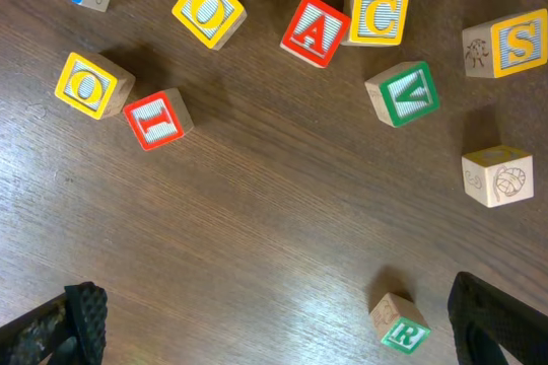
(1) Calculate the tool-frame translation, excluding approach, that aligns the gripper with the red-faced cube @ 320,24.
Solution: Right 3cm, up 7cm
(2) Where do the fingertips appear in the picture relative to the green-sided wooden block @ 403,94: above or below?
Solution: Below
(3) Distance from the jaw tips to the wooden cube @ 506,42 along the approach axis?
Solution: About 13cm
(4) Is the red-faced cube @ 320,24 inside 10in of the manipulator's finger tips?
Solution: Yep
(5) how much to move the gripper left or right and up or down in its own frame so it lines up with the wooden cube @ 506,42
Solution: Right 14cm, up 6cm
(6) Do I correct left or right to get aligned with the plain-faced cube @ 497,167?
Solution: Right
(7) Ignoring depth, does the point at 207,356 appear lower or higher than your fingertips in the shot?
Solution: Lower
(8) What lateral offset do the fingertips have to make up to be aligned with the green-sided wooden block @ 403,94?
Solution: Right 8cm
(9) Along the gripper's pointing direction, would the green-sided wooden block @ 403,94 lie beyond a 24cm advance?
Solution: Nope
